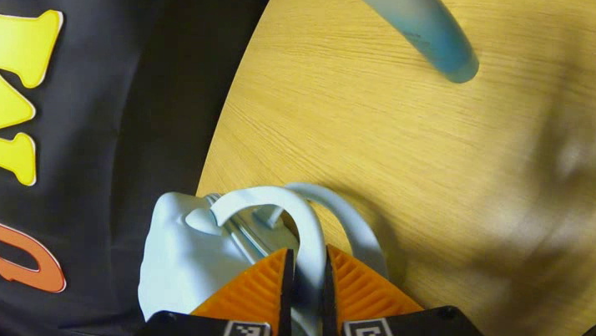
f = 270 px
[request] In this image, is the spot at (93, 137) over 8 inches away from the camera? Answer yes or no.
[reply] yes
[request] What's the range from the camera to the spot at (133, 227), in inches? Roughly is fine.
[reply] 18
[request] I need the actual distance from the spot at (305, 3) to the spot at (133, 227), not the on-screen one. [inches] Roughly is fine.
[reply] 23
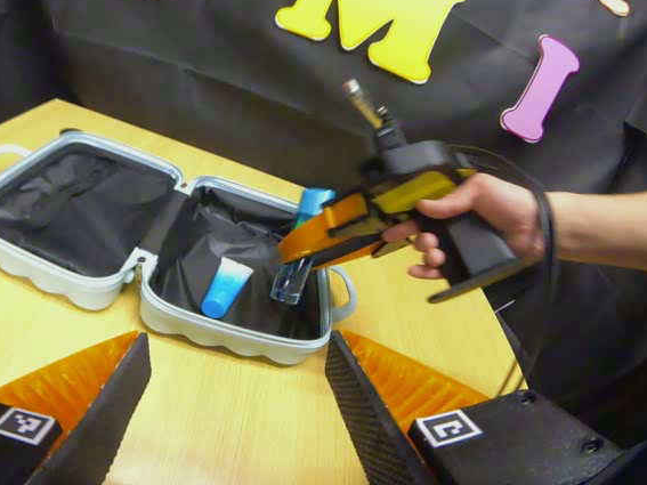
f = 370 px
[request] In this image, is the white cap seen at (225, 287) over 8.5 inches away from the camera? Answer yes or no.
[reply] yes
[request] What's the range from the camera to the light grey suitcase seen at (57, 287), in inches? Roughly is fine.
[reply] 11
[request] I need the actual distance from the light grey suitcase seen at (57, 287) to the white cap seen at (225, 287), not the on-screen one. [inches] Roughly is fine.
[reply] 8
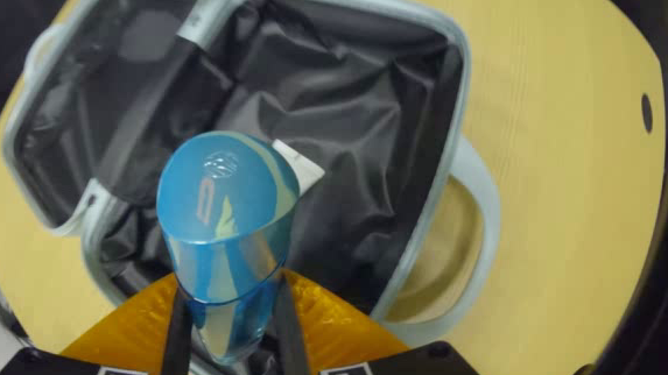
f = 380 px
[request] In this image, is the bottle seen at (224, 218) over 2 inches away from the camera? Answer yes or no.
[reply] yes
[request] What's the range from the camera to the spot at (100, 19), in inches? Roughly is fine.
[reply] 13
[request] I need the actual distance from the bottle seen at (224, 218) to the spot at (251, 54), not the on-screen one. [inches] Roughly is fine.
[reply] 11
